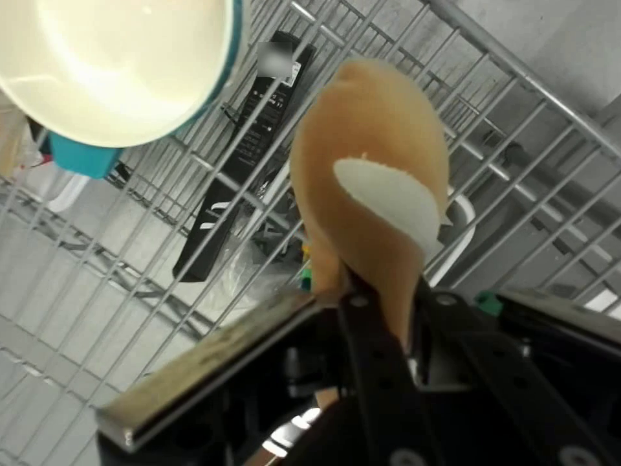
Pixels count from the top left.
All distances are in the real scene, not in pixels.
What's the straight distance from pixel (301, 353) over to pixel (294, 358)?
2 millimeters

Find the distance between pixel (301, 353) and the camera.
116 millimeters

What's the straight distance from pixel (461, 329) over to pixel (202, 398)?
64 millimeters

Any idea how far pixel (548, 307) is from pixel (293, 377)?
69 millimeters

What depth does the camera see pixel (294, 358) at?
115 millimeters

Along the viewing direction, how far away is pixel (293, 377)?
120 millimeters

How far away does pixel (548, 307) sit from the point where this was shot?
125 millimeters

